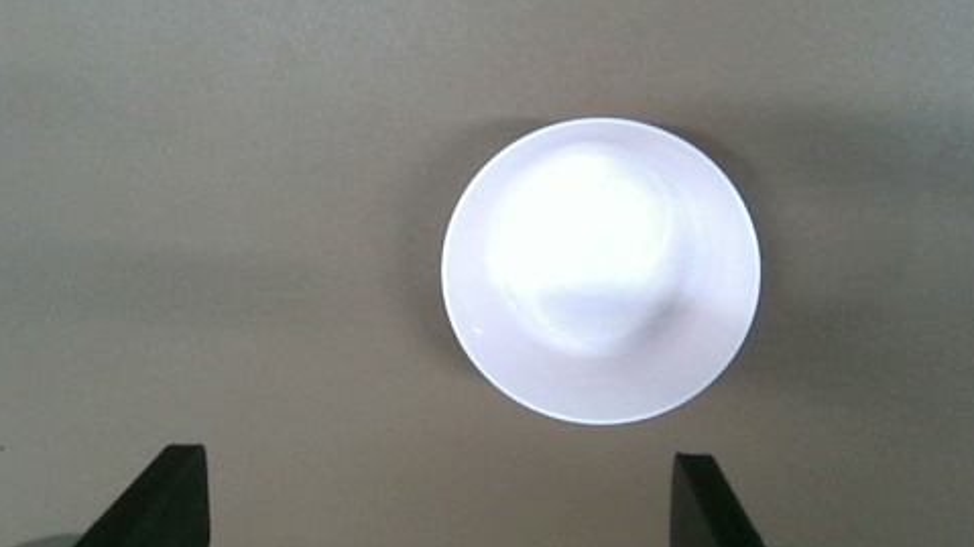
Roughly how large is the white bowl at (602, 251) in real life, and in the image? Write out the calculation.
True size ≈ 12.1 cm
Edges: (442, 271), (759, 271)
Apparent size = 759 − 442 = 317 px
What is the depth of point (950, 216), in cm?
32.7
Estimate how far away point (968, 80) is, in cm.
31.8
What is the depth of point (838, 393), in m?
0.344
